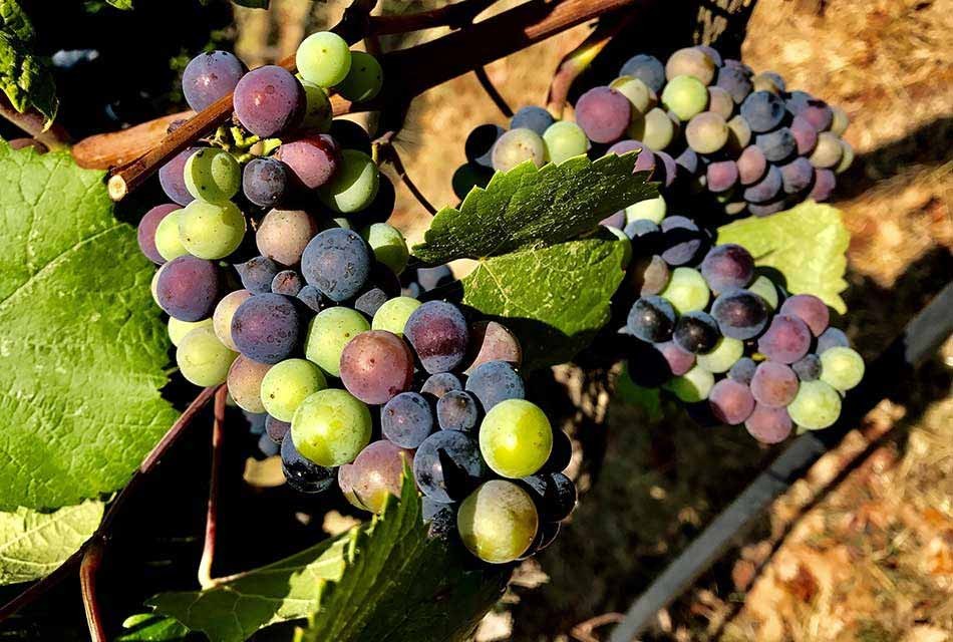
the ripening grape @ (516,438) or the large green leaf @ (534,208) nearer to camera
ripening grape
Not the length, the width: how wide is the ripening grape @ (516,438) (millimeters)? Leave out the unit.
13
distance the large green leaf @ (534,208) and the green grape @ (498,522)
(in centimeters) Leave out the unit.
6.5
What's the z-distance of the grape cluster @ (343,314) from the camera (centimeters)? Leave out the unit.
20.6
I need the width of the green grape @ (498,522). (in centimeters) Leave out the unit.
1.4
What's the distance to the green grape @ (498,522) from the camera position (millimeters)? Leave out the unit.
182
